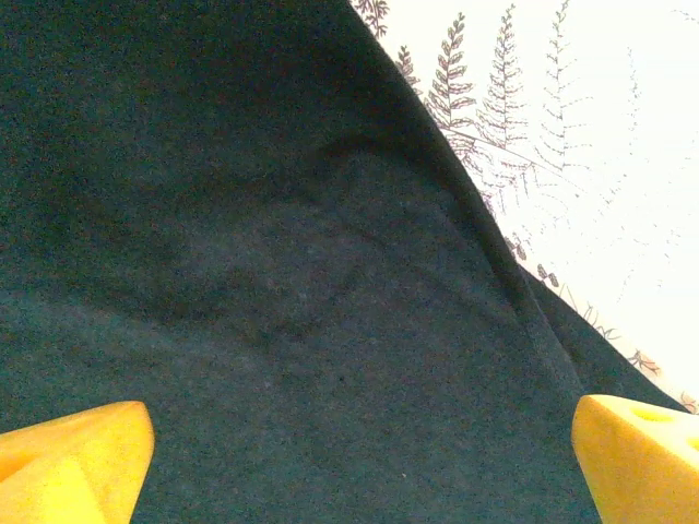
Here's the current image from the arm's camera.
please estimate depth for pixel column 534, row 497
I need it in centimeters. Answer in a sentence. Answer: Pixel column 534, row 497 sits about 18.2 cm away.
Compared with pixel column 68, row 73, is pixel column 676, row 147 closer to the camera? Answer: No.
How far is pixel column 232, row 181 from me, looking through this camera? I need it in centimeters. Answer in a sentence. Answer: The camera is 12.7 cm from pixel column 232, row 181.
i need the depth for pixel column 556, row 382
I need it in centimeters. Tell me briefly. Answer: Close to 17.0 cm.
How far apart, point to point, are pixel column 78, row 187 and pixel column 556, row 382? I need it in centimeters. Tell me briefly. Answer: ~18.1 cm
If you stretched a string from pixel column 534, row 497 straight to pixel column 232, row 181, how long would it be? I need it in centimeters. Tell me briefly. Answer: 17.9 cm
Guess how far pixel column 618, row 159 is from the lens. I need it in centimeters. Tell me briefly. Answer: About 15.5 cm.
